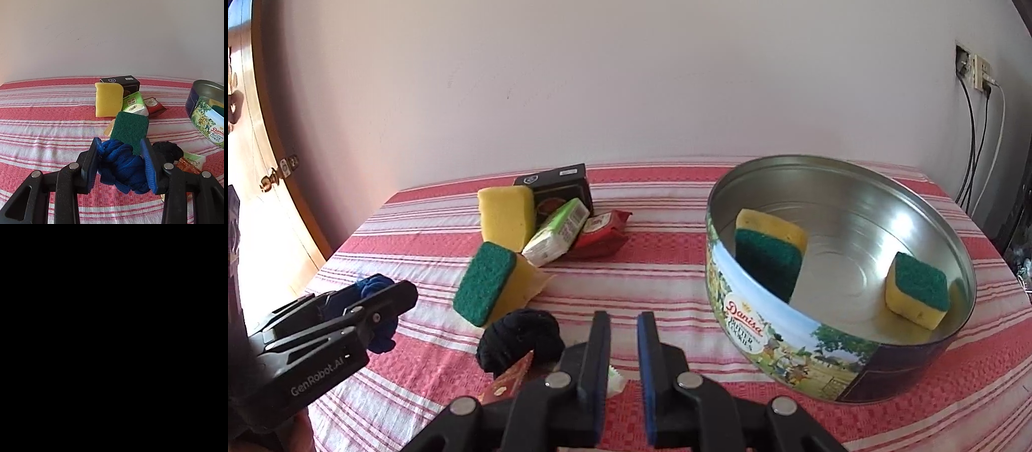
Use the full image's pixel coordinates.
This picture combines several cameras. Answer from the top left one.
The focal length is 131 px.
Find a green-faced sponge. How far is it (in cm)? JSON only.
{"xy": [130, 130], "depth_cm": 20.1}
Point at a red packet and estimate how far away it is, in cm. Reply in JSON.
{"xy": [187, 165], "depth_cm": 14.8}
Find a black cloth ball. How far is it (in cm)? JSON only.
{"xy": [167, 150], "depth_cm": 17.4}
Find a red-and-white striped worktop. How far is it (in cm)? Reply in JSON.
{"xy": [23, 131], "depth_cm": 23.1}
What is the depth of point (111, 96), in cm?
26.6
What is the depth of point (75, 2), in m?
0.312
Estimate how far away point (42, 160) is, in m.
0.186
